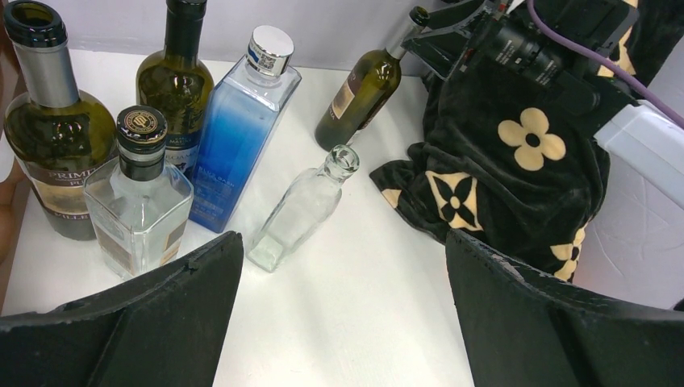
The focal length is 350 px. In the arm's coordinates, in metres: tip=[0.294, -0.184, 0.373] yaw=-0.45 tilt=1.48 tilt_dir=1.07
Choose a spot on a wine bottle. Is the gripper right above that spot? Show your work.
Wine bottle: at (58, 121)
Going straight down, the gripper lands at: (211, 357)
Gap right in the image ≈ -0.170 m
Gap up in the image ≈ 0.128 m
Image right, in the arm's axes = (cos(yaw), sin(yaw)) = (cos(-0.45), sin(-0.45)) = (0.900, -0.435)
Image up, in the arm's axes = (-sin(yaw), cos(yaw)) = (0.435, 0.900)
Move = gap right × image right + gap up × image up = -0.170 × (0.900, -0.435) + 0.128 × (0.435, 0.900) = (-0.097, 0.189) m
Target = tip + move = (0.294, -0.184) + (-0.097, 0.189) = (0.197, 0.005) m
Distance to move = √((-0.097)² + 0.189²) = 0.212 m
Lined up (within 0.02 m)? 0.212 ≥ 0.02, so no
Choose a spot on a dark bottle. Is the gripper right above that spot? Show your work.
Dark bottle: at (174, 84)
Going straight down, the gripper lands at: (211, 357)
Gap right in the image ≈ -0.107 m
Gap up in the image ≈ 0.208 m
Image right, in the arm's axes = (cos(yaw), sin(yaw)) = (cos(-0.45), sin(-0.45)) = (0.900, -0.435)
Image up, in the arm's axes = (-sin(yaw), cos(yaw)) = (0.435, 0.900)
Move = gap right × image right + gap up × image up = -0.107 × (0.900, -0.435) + 0.208 × (0.435, 0.900) = (-0.006, 0.234) m
Target = tip + move = (0.294, -0.184) + (-0.006, 0.234) = (0.288, 0.050) m
Distance to move = √((-0.006)² + 0.234²) = 0.234 m
Lined up (within 0.02 m)? 0.234 ≥ 0.02, so no
